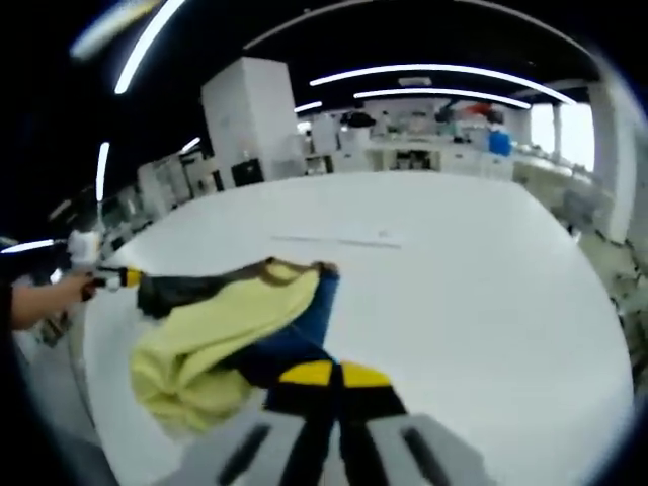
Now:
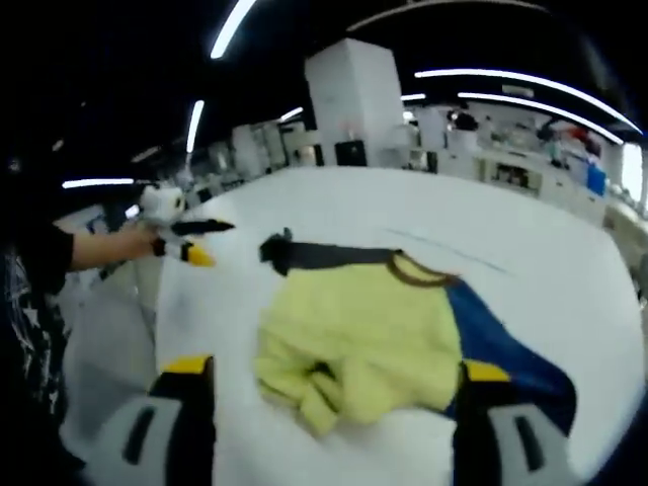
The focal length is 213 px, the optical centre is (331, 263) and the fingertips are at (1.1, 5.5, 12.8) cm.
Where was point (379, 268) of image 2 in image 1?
[252, 279]
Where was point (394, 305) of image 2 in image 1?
[263, 311]
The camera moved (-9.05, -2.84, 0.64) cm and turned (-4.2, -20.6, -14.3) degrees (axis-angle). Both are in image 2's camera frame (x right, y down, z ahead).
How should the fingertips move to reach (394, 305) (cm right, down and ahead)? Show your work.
Same point in image 1: (263, 311)
Lens distortion: too large to triangulate
Depth ≈ 29.0 cm
Right of the camera ≈ 8.9 cm
Down from the camera ≈ 5.9 cm
Offset = (right, down, depth) - fingertips = (8.9, 5.9, 29.0) - (1.1, 5.5, 12.8) = (7.8, 0.4, 16.2) cm
Between the fingers? no
